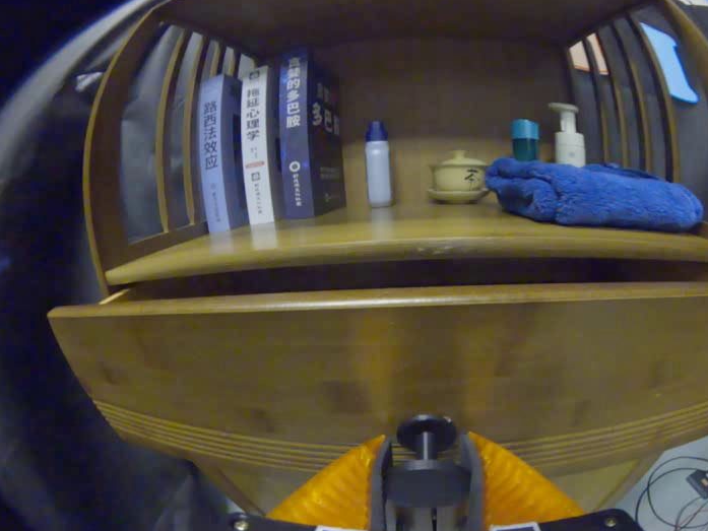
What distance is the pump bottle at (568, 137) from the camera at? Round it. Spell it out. thirty-seven centimetres
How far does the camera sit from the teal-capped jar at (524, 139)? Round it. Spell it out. thirty-nine centimetres
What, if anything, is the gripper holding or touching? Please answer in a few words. The drawer's dark round knob
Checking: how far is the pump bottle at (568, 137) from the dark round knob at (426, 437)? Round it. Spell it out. forty-eight centimetres
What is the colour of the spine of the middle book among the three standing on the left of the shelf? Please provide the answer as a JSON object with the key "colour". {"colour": "white"}
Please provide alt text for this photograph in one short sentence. A gripper with orange fingers is positioned at a wooden drawer beneath a shelf of books, bottles and other household items.
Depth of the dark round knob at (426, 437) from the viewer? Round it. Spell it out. twelve centimetres
